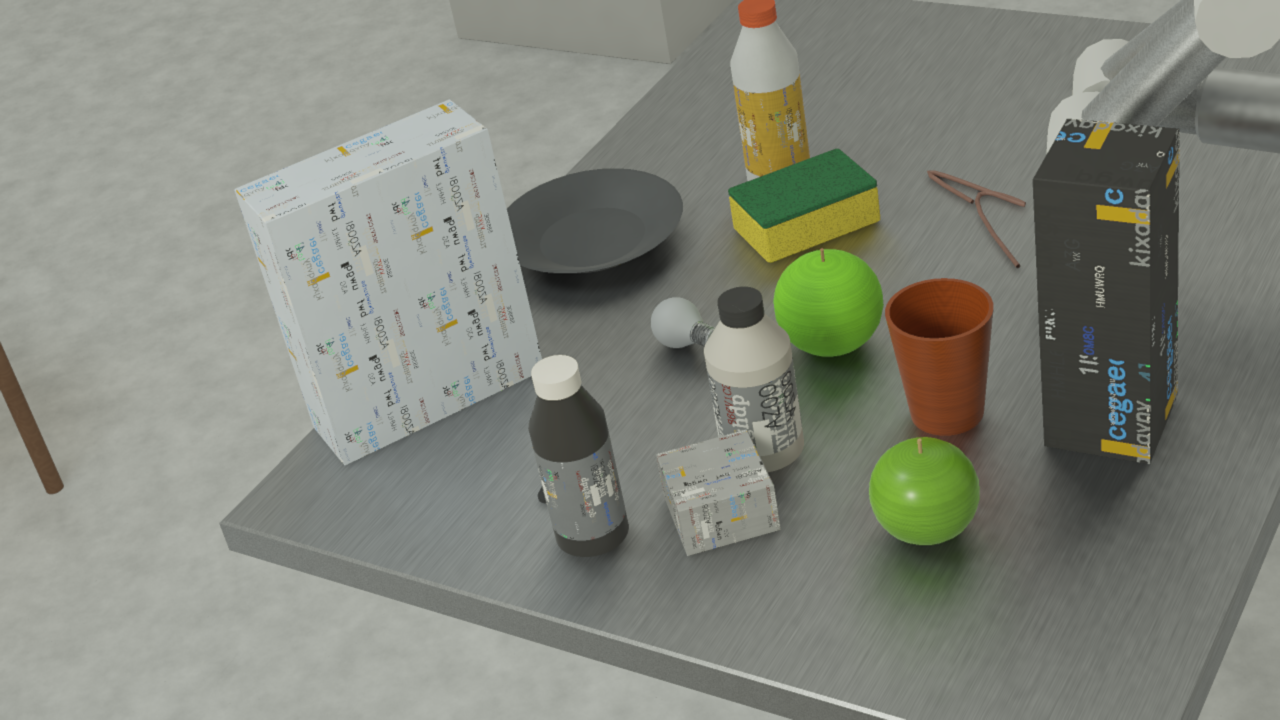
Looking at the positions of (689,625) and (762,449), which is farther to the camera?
(762,449)

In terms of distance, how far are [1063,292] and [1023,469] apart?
135 millimetres

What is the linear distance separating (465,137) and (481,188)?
0.139ft

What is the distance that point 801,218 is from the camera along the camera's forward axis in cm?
150.2

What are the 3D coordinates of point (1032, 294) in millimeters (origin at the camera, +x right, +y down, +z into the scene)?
(294, -49, 1425)

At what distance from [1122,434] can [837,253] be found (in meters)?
0.252

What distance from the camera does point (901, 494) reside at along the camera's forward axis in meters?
1.189

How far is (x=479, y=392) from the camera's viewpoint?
1423mm

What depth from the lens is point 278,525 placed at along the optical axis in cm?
134.7

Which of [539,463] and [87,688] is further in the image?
[87,688]

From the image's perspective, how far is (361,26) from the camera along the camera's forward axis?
159.89 inches

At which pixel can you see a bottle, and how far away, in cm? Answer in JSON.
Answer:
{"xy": [575, 461], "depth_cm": 121.9}

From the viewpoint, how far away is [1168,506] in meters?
1.218

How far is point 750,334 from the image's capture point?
1256mm

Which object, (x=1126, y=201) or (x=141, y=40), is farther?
(x=141, y=40)

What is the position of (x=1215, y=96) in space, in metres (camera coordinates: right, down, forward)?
(0.407, -0.186, 1.344)

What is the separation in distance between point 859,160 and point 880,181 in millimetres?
41

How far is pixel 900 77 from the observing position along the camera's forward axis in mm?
1722
